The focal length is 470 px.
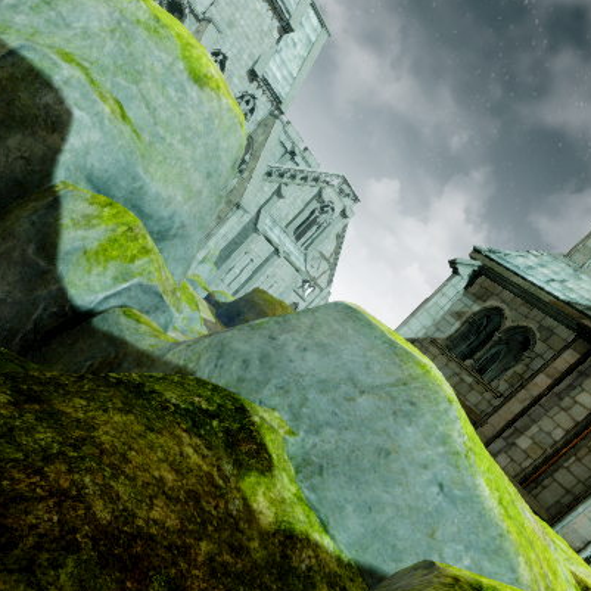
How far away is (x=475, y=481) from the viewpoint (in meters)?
2.04

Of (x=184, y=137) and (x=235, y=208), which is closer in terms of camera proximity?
(x=184, y=137)

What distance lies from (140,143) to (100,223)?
2.98 ft

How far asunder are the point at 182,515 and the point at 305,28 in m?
38.1

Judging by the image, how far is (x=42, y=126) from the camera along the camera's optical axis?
3.27 meters

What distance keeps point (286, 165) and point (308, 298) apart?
16.9 metres

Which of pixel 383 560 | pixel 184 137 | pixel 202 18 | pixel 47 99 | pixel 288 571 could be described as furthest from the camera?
pixel 202 18

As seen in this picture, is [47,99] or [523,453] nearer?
[47,99]

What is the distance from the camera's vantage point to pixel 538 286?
12971 millimetres

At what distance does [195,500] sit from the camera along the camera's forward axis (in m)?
1.34

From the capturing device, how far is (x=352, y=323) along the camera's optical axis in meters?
2.60

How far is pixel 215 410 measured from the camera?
195 cm

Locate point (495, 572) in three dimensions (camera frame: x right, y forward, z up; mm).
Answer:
(830, 1865, -1153)

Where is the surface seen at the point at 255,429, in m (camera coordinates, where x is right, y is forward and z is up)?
(-0.18, 2.04, -0.60)

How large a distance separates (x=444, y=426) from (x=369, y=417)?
13.6 inches

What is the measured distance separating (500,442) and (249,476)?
32.5 ft

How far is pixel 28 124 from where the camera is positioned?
10.6ft

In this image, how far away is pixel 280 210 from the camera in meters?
39.5

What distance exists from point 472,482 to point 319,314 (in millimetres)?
1163

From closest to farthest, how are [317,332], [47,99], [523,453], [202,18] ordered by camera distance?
[317,332], [47,99], [523,453], [202,18]

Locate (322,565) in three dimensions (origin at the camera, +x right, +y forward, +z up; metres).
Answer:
(0.10, 1.64, -1.01)

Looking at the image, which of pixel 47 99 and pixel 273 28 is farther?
pixel 273 28

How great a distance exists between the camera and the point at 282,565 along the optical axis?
1.49 m
